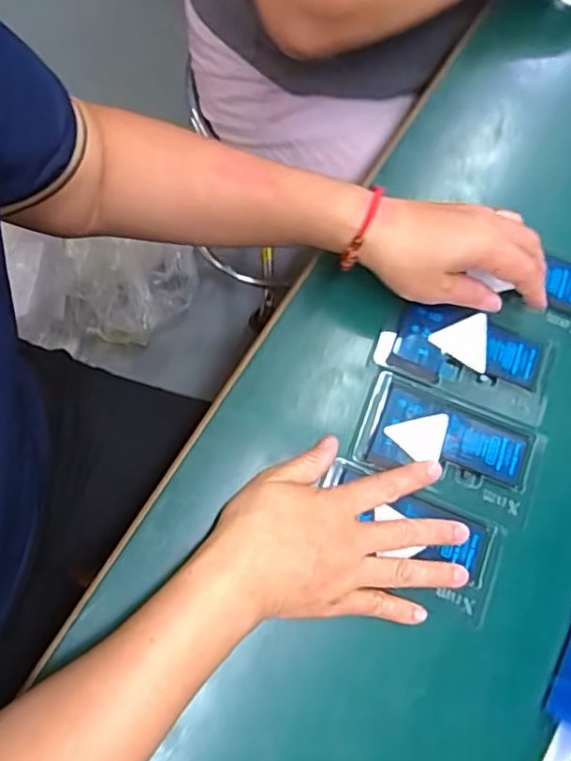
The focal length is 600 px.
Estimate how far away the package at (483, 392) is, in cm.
43.7
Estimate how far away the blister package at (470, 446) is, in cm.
41.8
